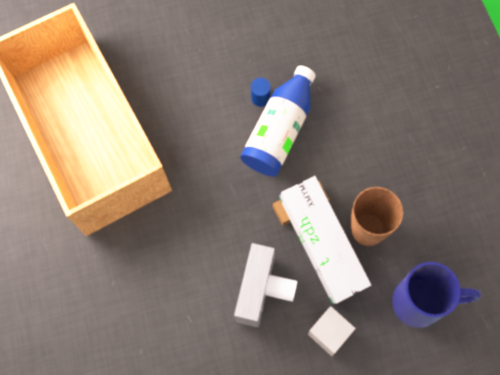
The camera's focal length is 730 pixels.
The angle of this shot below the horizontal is 72°.
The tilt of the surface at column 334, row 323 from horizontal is 0°.
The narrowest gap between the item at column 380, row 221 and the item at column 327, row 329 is 9.9 cm.
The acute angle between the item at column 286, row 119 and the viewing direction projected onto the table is 30°.
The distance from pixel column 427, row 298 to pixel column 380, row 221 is 12.3 cm.
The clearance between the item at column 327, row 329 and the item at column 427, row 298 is 6.5 cm.
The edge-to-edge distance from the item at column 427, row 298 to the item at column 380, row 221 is 5.2 cm.
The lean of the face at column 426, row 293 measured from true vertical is 90°.
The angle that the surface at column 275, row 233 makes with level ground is 0°.
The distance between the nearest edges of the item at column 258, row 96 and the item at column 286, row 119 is 0.5 cm.
